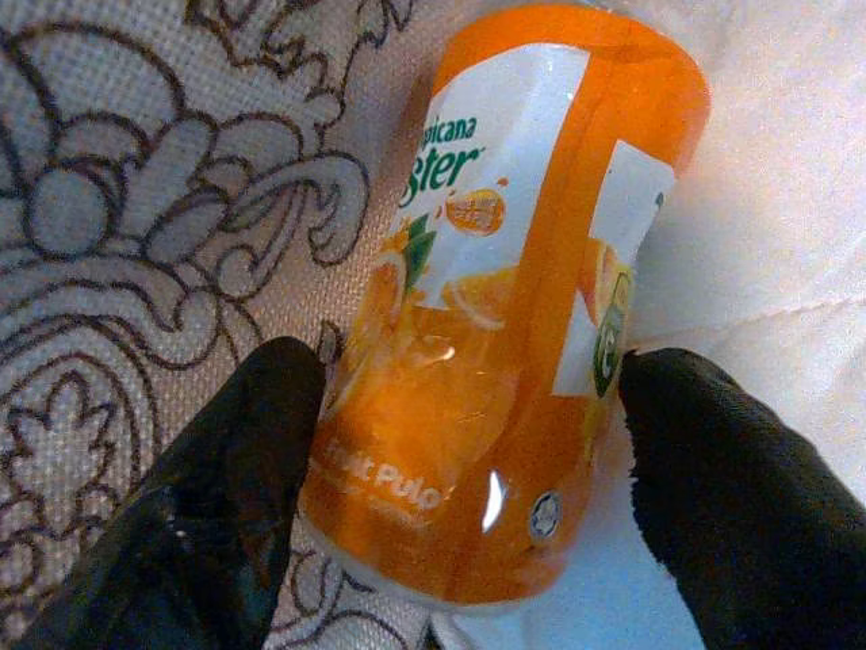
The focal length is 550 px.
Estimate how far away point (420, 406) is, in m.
0.088
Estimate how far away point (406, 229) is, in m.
0.103
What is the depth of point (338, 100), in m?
0.097
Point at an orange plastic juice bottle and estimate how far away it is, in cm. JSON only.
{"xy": [508, 325], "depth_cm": 8.8}
